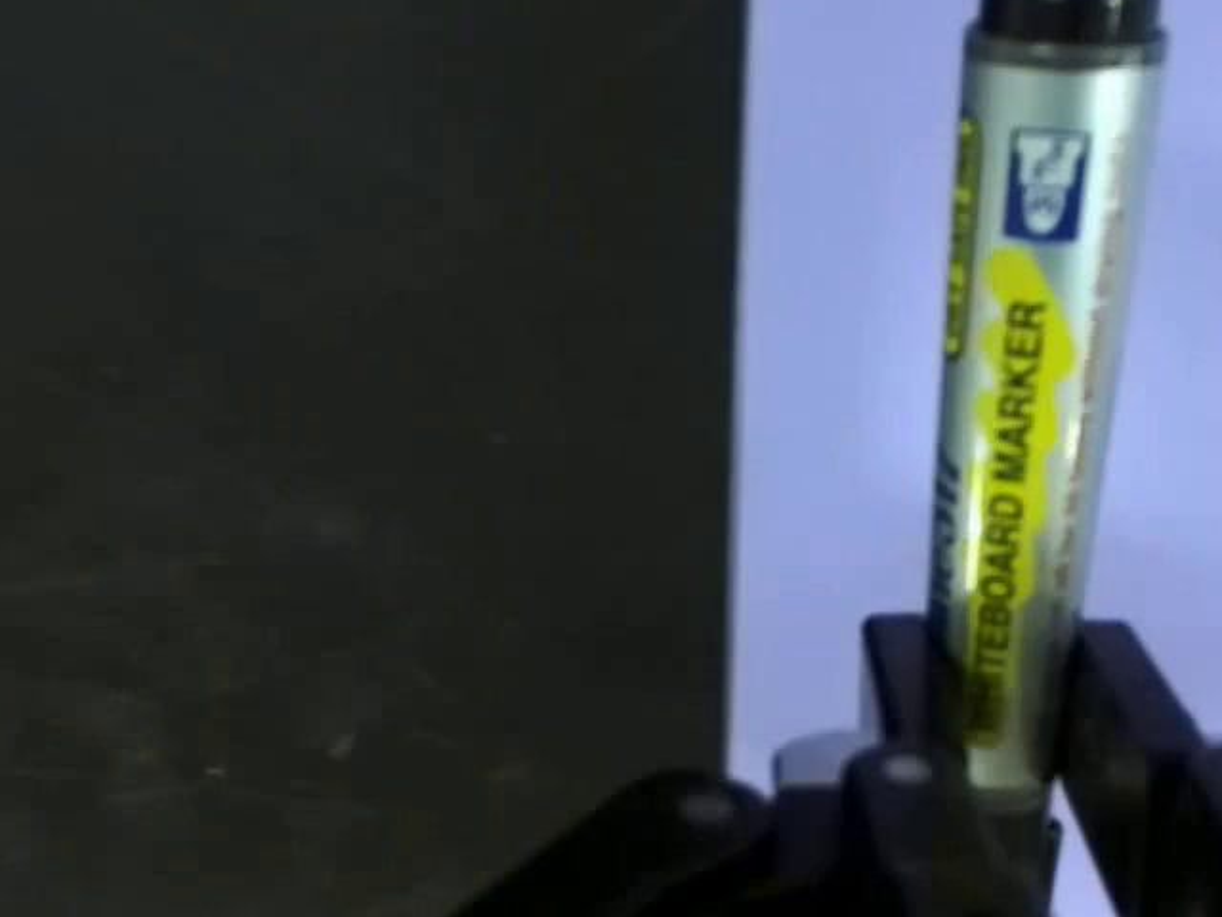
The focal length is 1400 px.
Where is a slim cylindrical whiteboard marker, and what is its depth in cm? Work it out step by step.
Location: (1035, 379)
Edge pixels: (944, 382), (1112, 394)
Size in the image = sqrt((1112 - 944)**2 + (394 - 382)**2) = 168 px
Physical size ~ 1.7 cm
Depth = focal length * physical size / size in the image = 1400 * 1.7 / 168 = 14.2 cm
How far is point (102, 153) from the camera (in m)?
0.21
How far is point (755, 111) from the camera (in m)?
0.20
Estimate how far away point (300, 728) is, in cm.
27.8
